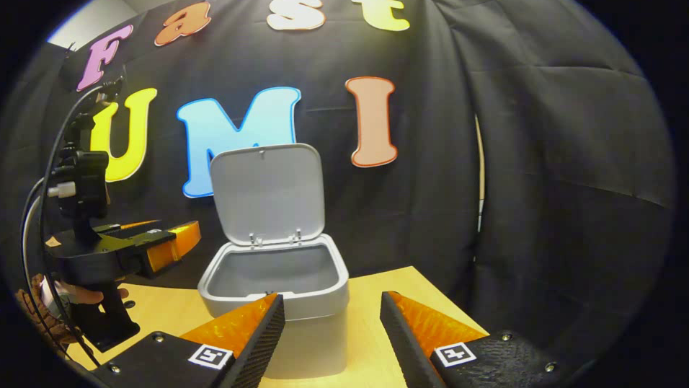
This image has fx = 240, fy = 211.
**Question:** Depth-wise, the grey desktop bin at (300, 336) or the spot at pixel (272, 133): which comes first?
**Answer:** The grey desktop bin at (300, 336), by the look of it.

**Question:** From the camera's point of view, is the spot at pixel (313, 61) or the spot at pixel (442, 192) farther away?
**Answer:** The spot at pixel (442, 192) sits farther back.

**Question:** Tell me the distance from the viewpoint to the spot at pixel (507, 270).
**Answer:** Roughly 54.8 cm from the viewpoint.

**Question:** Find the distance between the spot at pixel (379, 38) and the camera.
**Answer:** The spot at pixel (379, 38) sits about 58.7 cm away.

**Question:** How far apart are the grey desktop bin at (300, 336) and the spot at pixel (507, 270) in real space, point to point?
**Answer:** Just about 63.8 cm.

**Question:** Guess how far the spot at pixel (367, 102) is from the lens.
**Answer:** It's roughly 60.6 cm from the lens.

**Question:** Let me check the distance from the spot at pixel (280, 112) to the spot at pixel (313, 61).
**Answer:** I get 20.7 cm.

